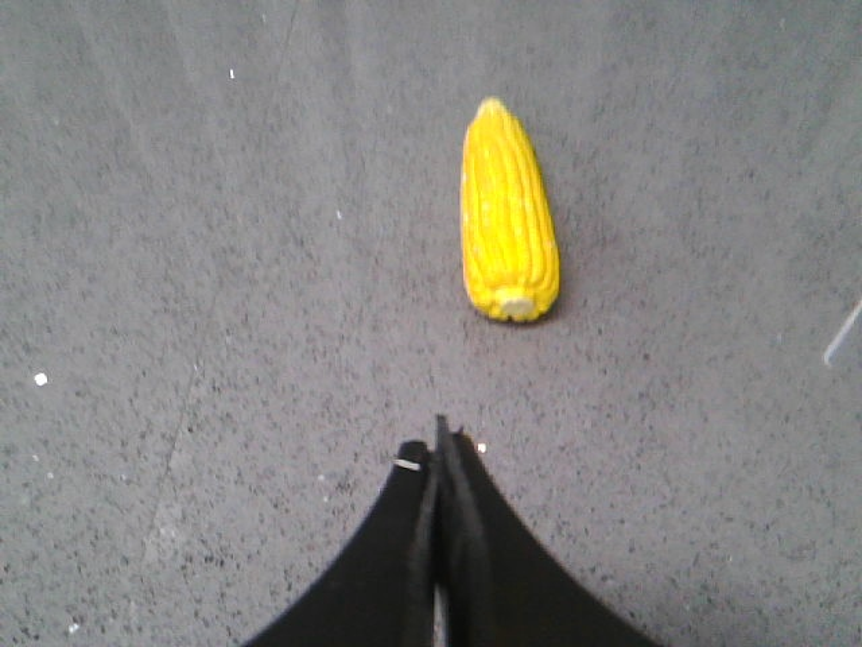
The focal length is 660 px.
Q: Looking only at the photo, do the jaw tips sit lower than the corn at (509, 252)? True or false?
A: True.
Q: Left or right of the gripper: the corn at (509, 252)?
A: right
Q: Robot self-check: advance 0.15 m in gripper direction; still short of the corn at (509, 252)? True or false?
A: True.
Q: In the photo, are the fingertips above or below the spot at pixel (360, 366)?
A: Below.
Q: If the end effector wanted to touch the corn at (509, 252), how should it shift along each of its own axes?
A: Right by 0.038 m / down by 0.022 m / forward by 0.232 m.
